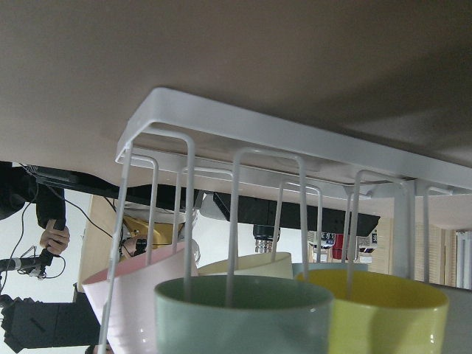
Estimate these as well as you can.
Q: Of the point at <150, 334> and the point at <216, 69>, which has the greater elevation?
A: The point at <150, 334> is higher.
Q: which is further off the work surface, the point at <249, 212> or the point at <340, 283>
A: The point at <340, 283> is higher.
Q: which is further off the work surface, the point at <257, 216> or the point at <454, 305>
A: It's the point at <454, 305>.
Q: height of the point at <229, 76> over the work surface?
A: It's 0mm up.
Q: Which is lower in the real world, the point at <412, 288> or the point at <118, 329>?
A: It's the point at <412, 288>.
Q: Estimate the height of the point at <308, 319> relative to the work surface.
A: Its height is 83mm.
